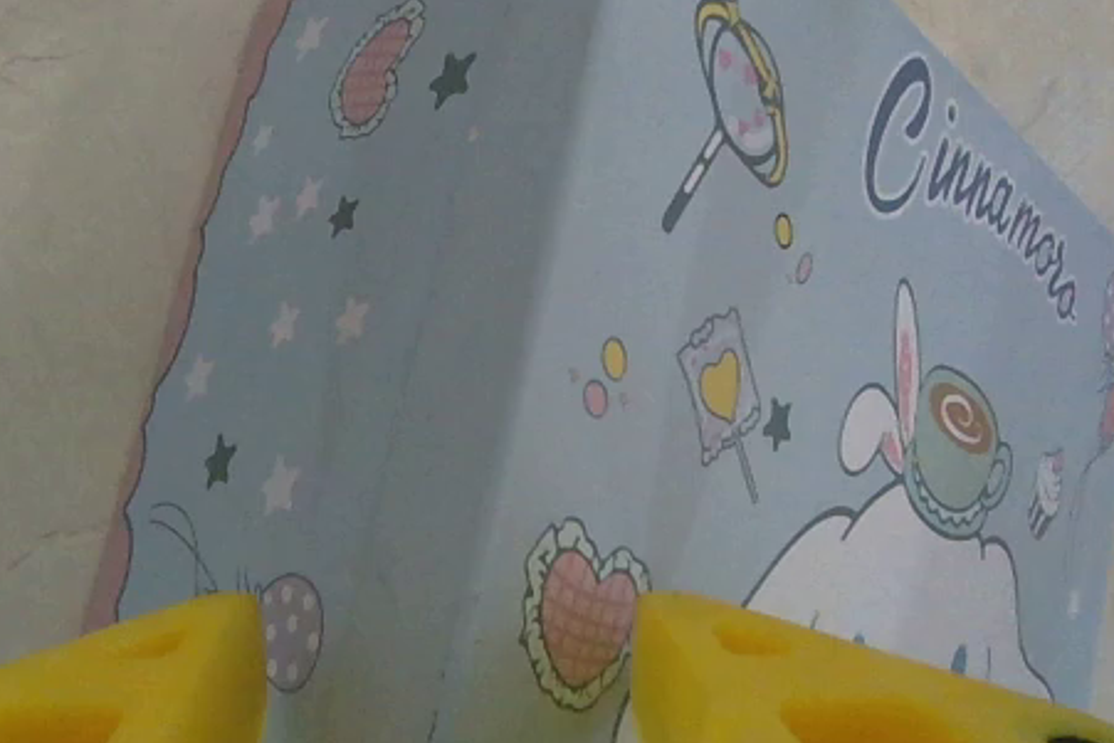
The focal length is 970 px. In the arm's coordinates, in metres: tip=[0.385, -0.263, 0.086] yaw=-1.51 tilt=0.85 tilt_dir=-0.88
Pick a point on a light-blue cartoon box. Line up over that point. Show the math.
Light-blue cartoon box: at (621, 267)
Spot straight below the gripper: (448, 644)
Gap right in the image ≈ 0.008 m
Gap up in the image ≈ 0.036 m
Image right, in the arm's axes = (cos(yaw), sin(yaw)) = (cos(-1.51), sin(-1.51)) = (0.061, -0.998)
Image up, in the arm's axes = (-sin(yaw), cos(yaw)) = (0.998, 0.061)
Move = gap right * image right + gap up * image up = 0.008 * (0.061, -0.998) + 0.036 * (0.998, 0.061) = (0.036, -0.006) m
Target = tip + move = (0.385, -0.263) + (0.036, -0.006) = (0.421, -0.269) m
Distance to move = sqrt(0.036^2 + (-0.006)^2) = 0.036 m
Lined up to begin with (within 0.02 m)? 0.036 >= 0.02, so no
